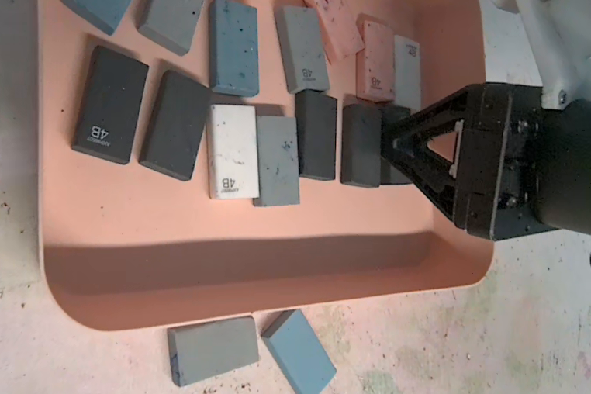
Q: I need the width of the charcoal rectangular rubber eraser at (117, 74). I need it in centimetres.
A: Around 2.6 centimetres, I'd say.
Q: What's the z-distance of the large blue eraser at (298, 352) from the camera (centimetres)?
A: It's about 28.3 centimetres away.
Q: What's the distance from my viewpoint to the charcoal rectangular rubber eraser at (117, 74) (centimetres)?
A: Its depth is about 23.4 centimetres.
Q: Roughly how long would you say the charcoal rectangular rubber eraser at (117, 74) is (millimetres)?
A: I'd put the charcoal rectangular rubber eraser at (117, 74) at 45 millimetres.
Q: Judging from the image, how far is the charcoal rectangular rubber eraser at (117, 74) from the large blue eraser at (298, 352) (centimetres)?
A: Close to 16.4 centimetres.
